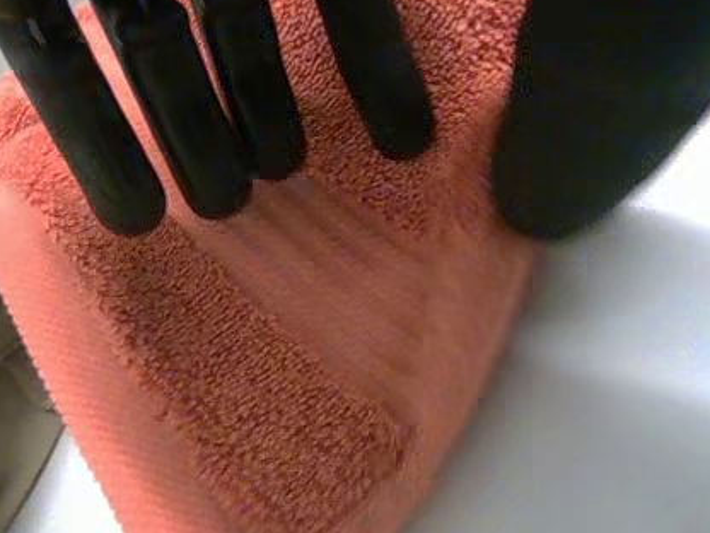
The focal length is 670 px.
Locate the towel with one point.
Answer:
(280,390)

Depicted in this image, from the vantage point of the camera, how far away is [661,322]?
0.101 meters

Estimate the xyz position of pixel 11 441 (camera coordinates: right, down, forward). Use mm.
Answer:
(-79, 40, 151)

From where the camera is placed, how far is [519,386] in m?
0.105

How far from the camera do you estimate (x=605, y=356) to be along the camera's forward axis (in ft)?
0.334

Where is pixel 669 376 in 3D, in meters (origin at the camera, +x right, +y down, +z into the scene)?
(0.043, 0.015, 0.095)

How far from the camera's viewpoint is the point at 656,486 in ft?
0.282

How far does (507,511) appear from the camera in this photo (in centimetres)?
9.2

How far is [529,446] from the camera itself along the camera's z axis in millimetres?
97

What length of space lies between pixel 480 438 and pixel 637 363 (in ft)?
0.082

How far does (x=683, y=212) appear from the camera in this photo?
0.370ft

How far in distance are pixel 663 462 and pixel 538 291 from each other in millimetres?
36

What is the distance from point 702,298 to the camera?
0.101 meters

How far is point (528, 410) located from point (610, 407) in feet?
0.038
